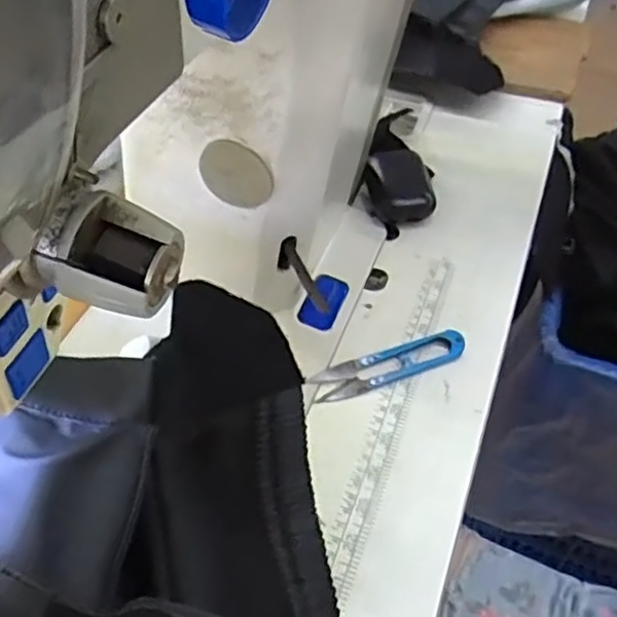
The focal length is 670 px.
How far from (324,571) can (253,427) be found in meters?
0.077

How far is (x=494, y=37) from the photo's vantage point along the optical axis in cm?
84.1

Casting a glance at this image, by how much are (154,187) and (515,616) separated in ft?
1.430

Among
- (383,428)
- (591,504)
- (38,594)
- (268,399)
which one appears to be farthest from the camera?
(591,504)

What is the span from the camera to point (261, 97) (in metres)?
0.351

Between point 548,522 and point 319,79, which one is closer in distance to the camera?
point 319,79

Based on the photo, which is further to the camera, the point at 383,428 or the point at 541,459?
the point at 541,459

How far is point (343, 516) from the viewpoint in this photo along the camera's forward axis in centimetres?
41.8

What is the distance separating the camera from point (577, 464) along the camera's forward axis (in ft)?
2.804

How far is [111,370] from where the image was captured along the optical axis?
276 millimetres

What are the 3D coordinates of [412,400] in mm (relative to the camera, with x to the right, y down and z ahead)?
(74, 65, 480)

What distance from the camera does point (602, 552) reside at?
1.034m

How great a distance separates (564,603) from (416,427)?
21.7 cm

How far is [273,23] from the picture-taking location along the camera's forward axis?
313 mm

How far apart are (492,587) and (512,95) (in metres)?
0.512

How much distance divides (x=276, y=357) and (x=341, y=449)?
4.66 inches

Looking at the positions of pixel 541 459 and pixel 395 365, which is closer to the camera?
pixel 395 365

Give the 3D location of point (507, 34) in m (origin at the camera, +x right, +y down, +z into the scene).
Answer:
(0.249, -0.344, 0.853)

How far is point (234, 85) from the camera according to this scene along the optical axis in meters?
0.350

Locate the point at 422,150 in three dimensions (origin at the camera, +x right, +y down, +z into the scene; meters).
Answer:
(0.112, -0.157, 0.671)

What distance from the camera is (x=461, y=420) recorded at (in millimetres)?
477

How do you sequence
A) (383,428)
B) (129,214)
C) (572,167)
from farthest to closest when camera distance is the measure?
(572,167), (383,428), (129,214)

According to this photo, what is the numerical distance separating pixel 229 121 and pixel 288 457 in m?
0.186
